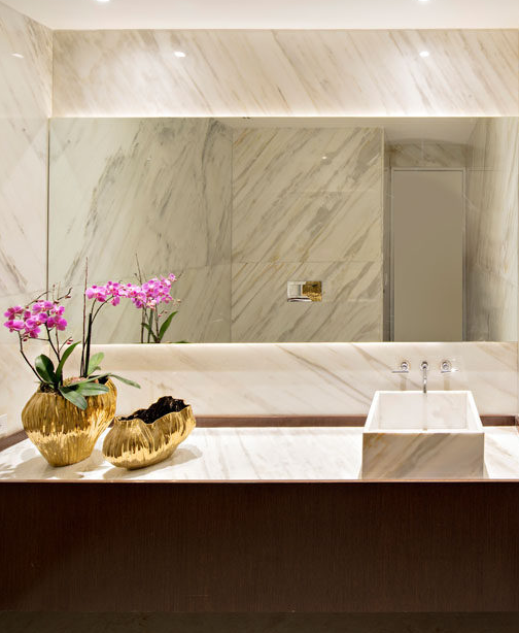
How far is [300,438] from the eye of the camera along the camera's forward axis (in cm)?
258

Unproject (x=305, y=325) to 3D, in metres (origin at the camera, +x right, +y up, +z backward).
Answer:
(0.19, -0.03, -2.76)

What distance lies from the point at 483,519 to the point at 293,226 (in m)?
1.33

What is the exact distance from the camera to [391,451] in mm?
2045

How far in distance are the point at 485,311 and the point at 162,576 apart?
1.66 m

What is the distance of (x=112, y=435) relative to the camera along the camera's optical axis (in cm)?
215

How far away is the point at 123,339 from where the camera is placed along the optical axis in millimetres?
2734

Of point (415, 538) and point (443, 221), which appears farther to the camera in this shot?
point (443, 221)

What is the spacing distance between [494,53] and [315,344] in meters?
1.41

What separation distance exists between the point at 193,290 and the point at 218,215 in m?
0.33

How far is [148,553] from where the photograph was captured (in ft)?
6.50

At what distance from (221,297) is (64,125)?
991mm

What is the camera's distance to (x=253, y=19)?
2565mm

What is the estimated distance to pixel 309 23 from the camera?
2.62 metres

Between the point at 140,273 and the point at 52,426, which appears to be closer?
the point at 52,426

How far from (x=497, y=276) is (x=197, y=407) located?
1353 mm

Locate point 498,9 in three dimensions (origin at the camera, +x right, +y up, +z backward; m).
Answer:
(0.90, 1.15, -2.49)

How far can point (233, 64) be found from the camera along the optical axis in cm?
272

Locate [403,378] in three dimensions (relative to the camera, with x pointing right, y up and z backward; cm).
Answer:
(59, -25, -276)

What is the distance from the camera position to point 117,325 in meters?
2.73

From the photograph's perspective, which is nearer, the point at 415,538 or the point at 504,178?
the point at 415,538
